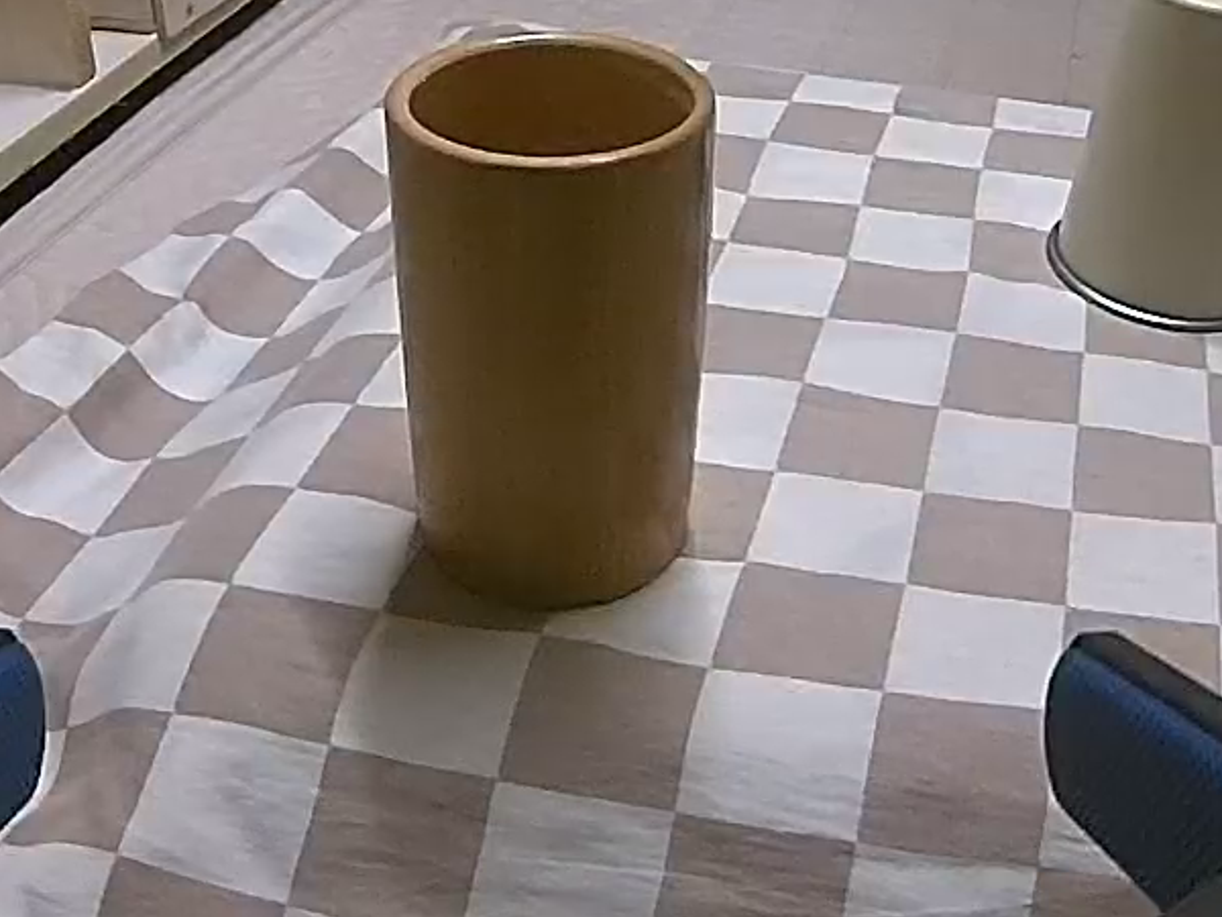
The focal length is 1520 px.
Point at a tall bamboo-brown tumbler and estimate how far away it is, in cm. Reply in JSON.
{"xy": [550, 322], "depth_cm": 31.9}
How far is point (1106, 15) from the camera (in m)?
0.88
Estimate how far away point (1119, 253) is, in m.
0.47
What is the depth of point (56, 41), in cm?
67.4
